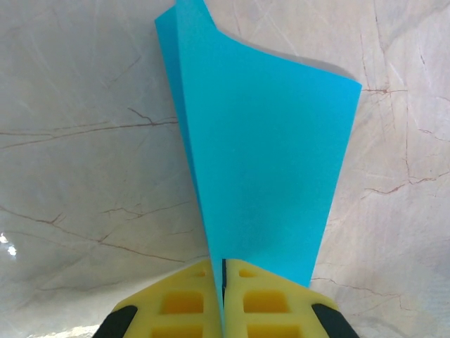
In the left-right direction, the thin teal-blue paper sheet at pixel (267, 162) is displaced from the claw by 16 mm right.
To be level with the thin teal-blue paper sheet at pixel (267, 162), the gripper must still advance 21 mm.
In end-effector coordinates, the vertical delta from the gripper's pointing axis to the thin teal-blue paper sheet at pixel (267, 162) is 32 mm up.
